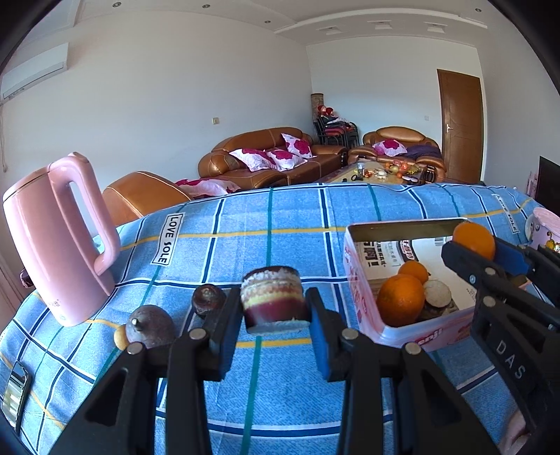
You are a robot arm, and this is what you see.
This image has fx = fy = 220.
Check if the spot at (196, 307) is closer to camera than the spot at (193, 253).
Yes.
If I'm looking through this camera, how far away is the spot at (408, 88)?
256.5 cm.
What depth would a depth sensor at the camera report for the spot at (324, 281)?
23.1 cm.
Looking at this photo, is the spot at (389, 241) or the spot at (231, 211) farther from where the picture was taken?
The spot at (231, 211).
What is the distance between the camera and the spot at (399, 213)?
27.3 cm.
